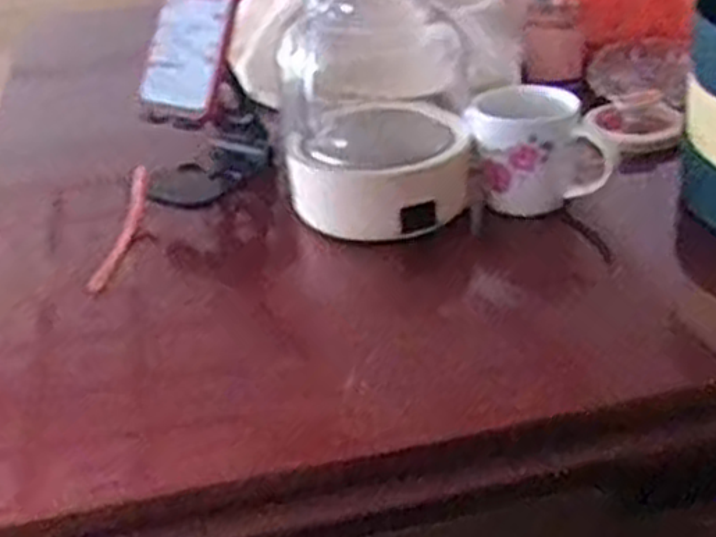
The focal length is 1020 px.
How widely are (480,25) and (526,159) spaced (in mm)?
244

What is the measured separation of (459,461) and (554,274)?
10.31 inches

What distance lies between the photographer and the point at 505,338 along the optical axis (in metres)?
0.833

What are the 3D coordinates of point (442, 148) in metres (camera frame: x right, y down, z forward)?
(0.064, -0.090, 0.761)

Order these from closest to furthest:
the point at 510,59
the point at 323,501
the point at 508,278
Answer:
the point at 323,501, the point at 508,278, the point at 510,59

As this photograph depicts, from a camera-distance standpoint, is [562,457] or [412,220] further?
[412,220]

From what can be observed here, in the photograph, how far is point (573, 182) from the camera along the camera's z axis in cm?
73.1

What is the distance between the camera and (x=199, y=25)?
2.583ft

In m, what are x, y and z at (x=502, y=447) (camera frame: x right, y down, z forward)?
(0.080, 0.099, 0.559)

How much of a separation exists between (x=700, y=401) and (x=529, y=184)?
0.773 ft

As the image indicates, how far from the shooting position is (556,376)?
841 millimetres

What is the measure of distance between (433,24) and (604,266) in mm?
226

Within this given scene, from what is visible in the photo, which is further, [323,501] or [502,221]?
[502,221]

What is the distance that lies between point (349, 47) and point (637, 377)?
37.5 cm

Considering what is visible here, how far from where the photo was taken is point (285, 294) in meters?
0.888

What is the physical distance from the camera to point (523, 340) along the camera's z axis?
2.711 ft

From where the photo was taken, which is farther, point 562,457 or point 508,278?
point 508,278

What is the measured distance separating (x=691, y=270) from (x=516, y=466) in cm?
25.6

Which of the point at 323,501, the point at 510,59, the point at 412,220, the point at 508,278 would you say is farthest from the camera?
the point at 510,59

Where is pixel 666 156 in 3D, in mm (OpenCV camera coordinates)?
(224, -82, 723)

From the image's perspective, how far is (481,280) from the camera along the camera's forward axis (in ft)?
2.641

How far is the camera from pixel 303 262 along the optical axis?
85.7 centimetres

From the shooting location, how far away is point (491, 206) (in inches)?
30.10
